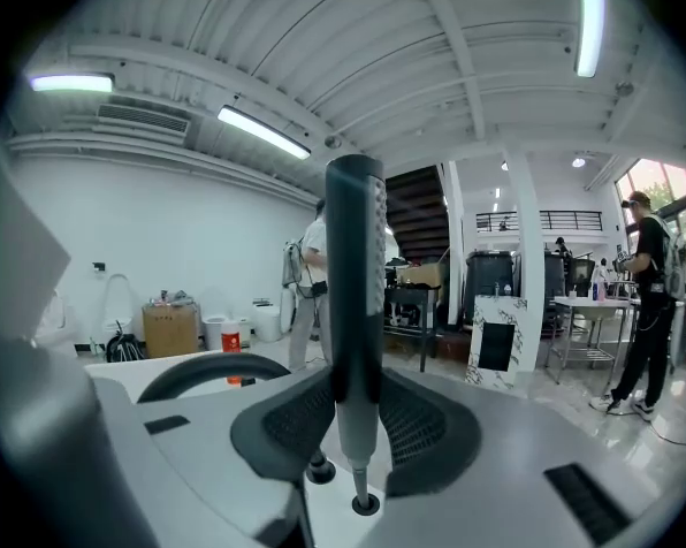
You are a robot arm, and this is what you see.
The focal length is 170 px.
Prompt: ok so pixel (482, 220) and pixel (387, 322), which one is further away from the camera in this shot
Answer in JSON.
Response: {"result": "pixel (482, 220)"}

Prompt: which is nearer, pixel (205, 173) or pixel (489, 173)
Answer in JSON.
Response: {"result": "pixel (205, 173)"}

Prompt: Could you estimate how far pixel (234, 206) is from the camera? Report lengths in meters. Answer in JSON.
Response: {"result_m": 2.93}

Prompt: How far away does pixel (405, 275) sit from the point where this was shot? Report lengths in meters. Answer in JSON.
Response: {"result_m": 2.40}

Prompt: Report the depth value at pixel (408, 158). Report lengths in meters. Answer in JSON.
Response: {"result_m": 2.44}

Prompt: How far is pixel (234, 206) away from pixel (408, 158)? Report lengths in meters. Answer in JSON.
Response: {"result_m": 3.21}

